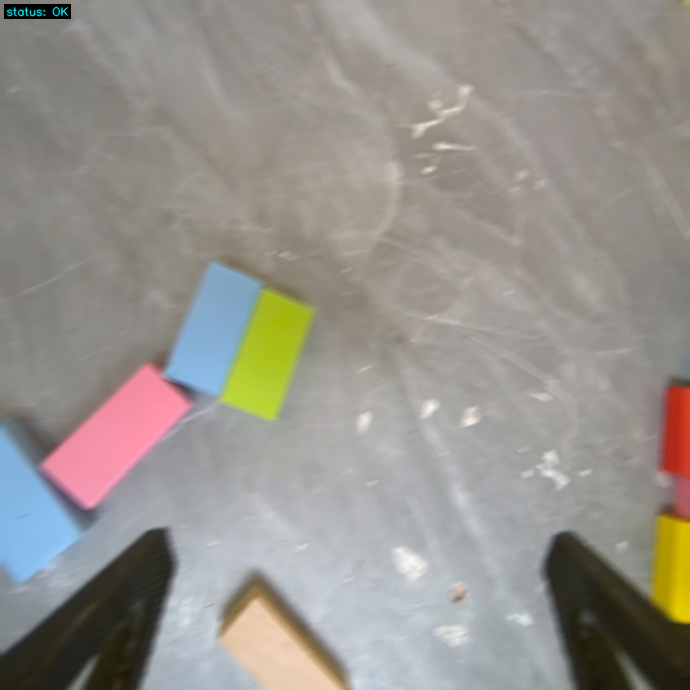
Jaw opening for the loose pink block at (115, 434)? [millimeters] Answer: 29 mm
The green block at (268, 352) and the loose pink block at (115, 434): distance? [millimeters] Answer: 79 mm
